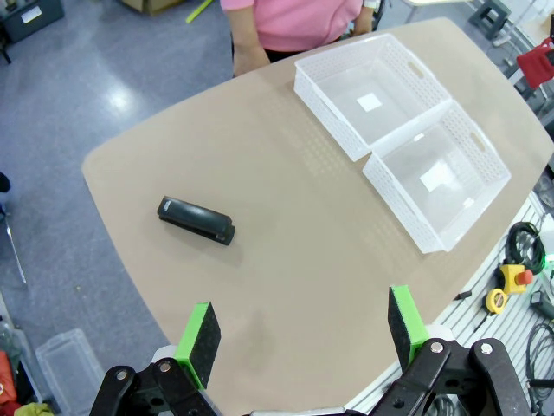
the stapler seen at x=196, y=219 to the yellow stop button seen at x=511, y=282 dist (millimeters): 764
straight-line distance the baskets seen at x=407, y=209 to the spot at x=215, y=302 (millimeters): 344
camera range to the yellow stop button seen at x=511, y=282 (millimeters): 639
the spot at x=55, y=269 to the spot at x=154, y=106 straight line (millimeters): 1003
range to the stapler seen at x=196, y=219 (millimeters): 434
